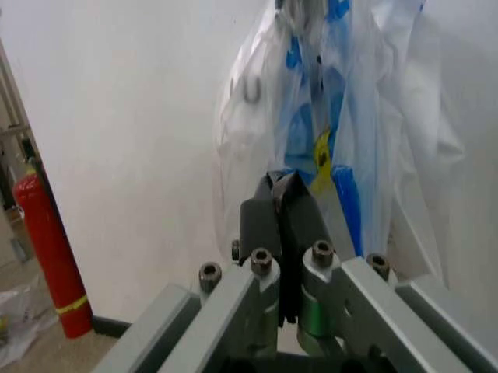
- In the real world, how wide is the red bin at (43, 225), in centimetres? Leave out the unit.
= 10
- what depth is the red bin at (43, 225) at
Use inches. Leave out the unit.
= 30
